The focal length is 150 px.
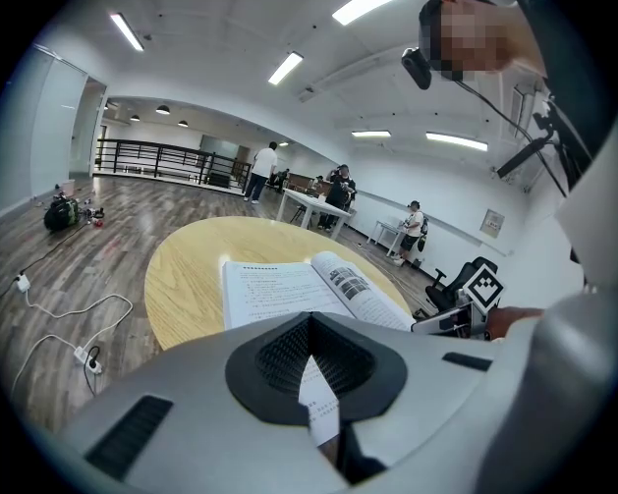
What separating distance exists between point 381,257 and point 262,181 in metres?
3.56

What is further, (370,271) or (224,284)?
(370,271)

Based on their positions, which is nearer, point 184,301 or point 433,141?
point 184,301

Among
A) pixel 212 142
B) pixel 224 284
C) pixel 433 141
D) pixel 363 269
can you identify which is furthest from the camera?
pixel 212 142

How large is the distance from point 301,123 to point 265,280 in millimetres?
5301

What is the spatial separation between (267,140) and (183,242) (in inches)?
242.63

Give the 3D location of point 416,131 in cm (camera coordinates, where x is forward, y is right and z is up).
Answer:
(267.0, 270.9, 291.8)

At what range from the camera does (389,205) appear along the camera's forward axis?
434.4cm

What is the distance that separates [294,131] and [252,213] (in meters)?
3.10

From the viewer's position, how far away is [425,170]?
10.902 feet

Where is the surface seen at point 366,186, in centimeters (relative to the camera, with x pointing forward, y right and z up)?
(490.8, 208.0, 218.4)

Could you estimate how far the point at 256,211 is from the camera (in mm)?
3163

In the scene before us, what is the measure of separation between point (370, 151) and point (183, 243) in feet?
20.37

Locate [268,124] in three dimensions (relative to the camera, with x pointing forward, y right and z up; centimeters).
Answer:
(342.3, -115.2, 349.2)

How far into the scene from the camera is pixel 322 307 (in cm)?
22.4

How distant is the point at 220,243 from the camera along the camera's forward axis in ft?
0.99

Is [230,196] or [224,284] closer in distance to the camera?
[224,284]

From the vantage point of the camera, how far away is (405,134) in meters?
3.01

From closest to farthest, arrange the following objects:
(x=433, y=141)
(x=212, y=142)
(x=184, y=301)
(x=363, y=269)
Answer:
(x=184, y=301) < (x=363, y=269) < (x=433, y=141) < (x=212, y=142)

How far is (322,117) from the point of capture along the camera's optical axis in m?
3.97

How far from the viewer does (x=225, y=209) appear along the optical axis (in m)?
2.57

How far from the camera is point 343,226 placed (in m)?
5.37

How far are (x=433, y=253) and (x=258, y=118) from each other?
6047mm
